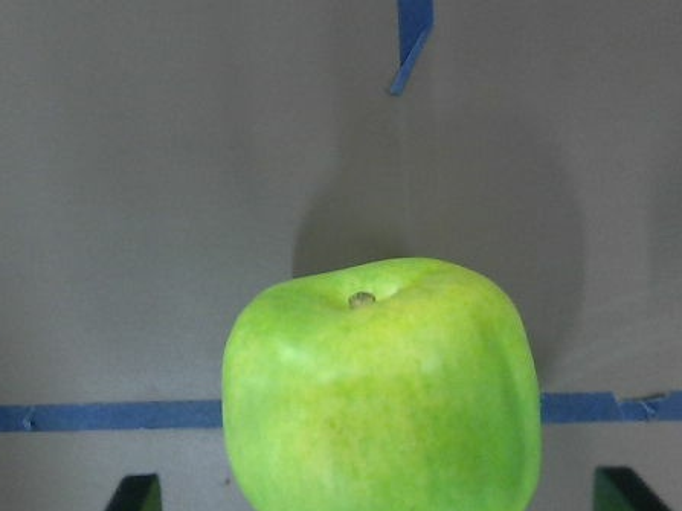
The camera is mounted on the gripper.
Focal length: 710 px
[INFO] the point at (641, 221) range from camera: 0.206 meters
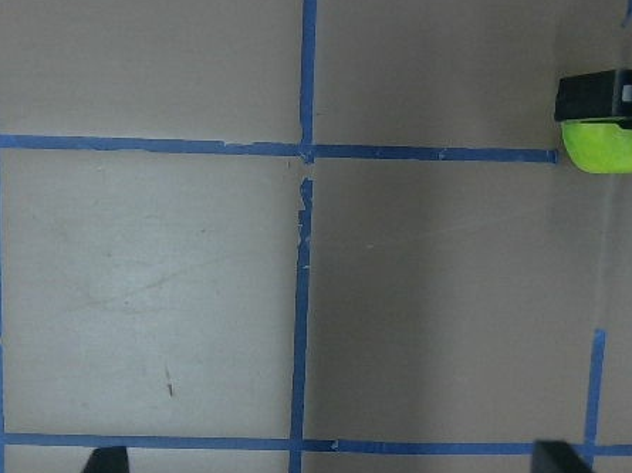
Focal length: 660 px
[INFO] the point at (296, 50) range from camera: 0.489 meters
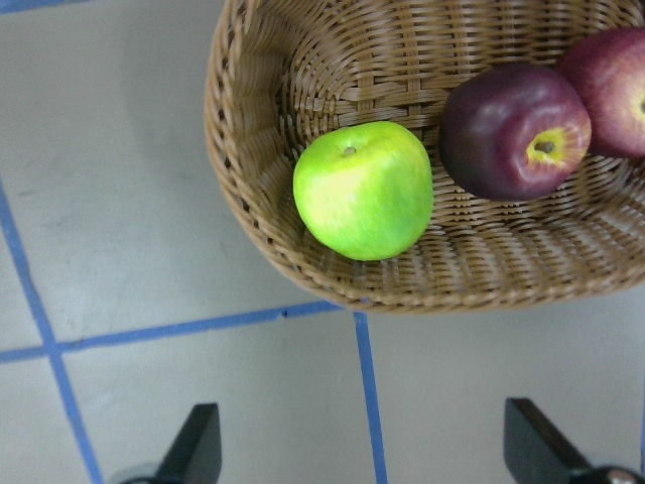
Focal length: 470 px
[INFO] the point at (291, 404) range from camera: 0.380 meters
